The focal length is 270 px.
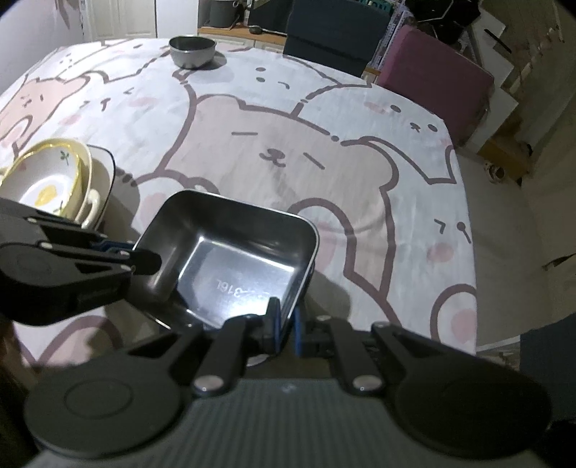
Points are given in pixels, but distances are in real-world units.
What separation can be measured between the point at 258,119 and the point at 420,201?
258mm

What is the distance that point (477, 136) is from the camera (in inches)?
67.36

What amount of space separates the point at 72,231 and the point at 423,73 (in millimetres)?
1883

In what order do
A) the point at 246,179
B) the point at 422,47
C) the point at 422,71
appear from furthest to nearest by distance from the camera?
the point at 422,71
the point at 422,47
the point at 246,179

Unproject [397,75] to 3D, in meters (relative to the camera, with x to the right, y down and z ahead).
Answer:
(0.695, -1.082, 1.352)

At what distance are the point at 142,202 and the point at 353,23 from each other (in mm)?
1023

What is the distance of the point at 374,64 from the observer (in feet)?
5.132

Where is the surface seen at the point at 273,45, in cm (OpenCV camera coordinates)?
(-11.0, -150.0, 160.1)

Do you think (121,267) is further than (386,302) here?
No

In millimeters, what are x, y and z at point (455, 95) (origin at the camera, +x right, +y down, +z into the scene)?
(1152, -1030, 1361)

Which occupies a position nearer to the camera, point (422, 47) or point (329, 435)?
point (329, 435)

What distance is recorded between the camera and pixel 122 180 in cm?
27.2

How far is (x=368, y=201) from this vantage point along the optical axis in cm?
32.0

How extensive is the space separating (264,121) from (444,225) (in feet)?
0.969

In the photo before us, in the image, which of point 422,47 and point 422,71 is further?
point 422,71

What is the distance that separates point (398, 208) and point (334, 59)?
37.32 inches

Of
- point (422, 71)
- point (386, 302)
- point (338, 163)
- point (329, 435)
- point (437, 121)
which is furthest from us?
point (422, 71)

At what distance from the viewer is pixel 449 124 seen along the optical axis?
1574 mm

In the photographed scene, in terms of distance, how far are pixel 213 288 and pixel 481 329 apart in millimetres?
1486

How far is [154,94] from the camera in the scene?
1.152 ft

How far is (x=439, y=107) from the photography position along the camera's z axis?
1473 millimetres

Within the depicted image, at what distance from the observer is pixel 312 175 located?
322mm

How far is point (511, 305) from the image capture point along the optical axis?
4.009 ft
